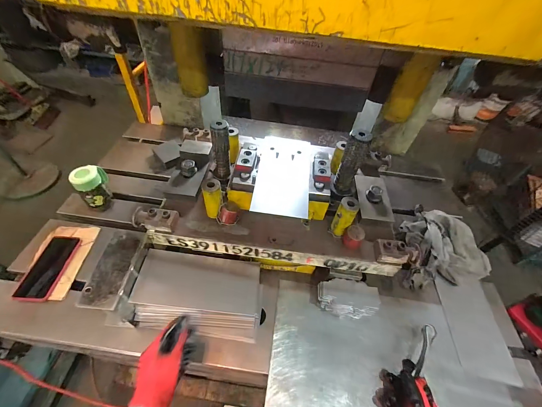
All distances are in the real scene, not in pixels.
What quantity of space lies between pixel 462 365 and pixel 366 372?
0.22 metres

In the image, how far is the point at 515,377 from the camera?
1.793ft

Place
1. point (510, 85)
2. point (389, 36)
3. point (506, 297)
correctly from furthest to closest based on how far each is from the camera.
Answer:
point (506, 297)
point (510, 85)
point (389, 36)

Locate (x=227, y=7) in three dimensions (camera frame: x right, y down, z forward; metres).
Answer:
(-0.023, -0.102, 0.130)

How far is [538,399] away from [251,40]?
887 mm

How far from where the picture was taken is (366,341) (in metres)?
0.56

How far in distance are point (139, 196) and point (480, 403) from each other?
995mm

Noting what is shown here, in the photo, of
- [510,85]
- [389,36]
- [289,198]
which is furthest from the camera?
[289,198]

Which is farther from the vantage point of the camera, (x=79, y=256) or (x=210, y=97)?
(x=210, y=97)

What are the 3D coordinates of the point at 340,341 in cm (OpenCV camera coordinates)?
(15.5, 30.9, 55.8)

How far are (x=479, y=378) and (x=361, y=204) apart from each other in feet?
1.46

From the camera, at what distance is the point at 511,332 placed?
24.06 inches

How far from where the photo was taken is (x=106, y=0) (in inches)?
5.28

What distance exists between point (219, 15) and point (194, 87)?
0.25m

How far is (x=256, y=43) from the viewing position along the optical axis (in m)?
0.34

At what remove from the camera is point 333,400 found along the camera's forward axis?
49.4cm

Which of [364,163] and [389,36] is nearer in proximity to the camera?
[389,36]

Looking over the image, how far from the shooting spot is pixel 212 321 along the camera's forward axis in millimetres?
542

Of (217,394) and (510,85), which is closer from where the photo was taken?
(510,85)

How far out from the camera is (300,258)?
1.862 ft

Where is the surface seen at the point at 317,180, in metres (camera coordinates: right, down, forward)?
(0.109, -0.052, 0.580)

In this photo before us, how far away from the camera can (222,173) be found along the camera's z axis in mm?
635

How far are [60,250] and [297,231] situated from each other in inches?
23.68
